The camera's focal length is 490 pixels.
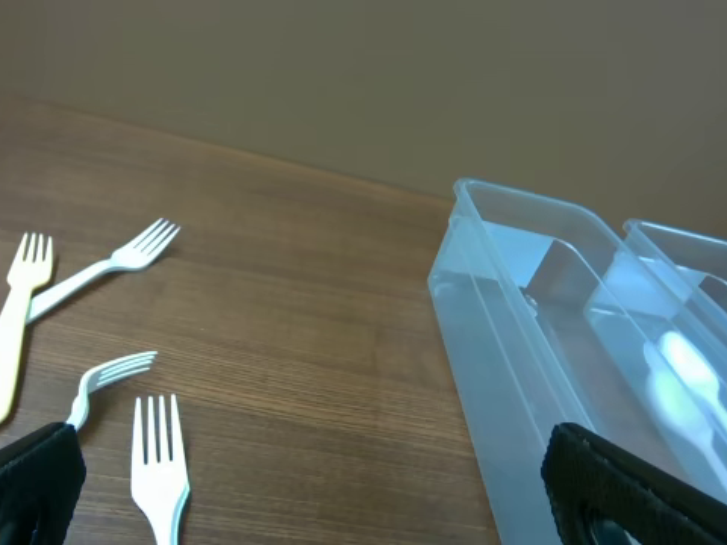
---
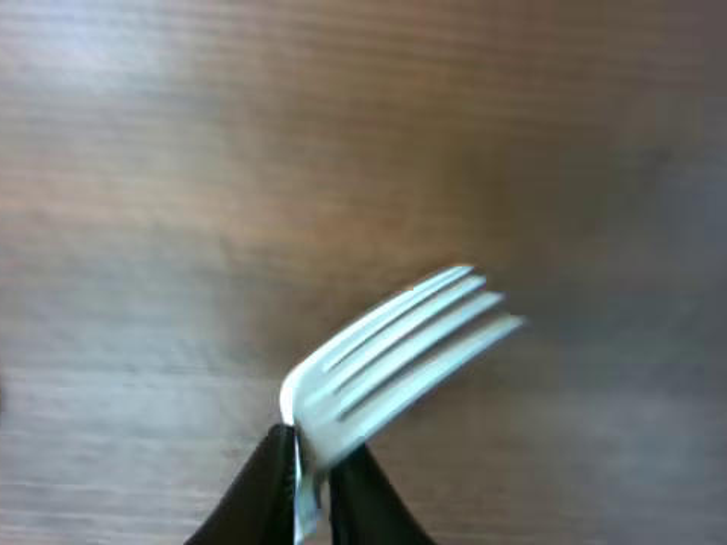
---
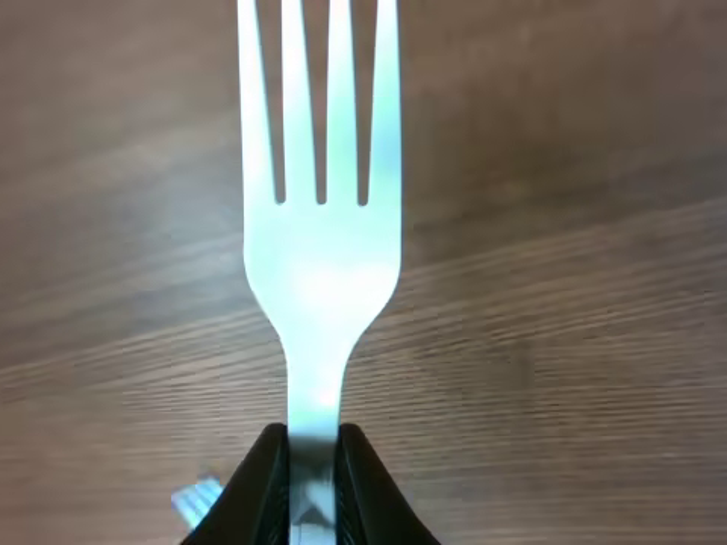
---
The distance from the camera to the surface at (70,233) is 0.183 m.
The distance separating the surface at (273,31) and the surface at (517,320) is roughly 0.128 m.
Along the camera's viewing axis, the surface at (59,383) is 0.189 m out.
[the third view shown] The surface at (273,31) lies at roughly 0.167 m from the camera.
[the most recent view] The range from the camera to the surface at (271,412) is 0.179 m.
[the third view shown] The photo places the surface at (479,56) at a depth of 0.161 m.
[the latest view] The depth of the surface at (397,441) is 0.174 m.
